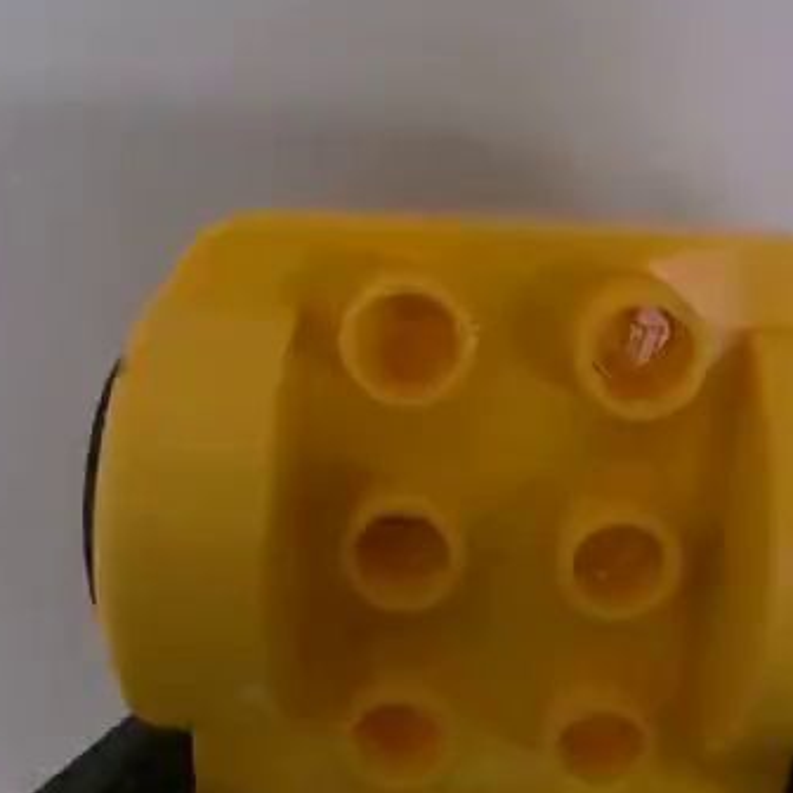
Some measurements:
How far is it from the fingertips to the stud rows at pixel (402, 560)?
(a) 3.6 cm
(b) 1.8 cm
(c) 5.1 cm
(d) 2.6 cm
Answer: a
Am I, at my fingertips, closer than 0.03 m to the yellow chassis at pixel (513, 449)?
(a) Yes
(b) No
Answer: b
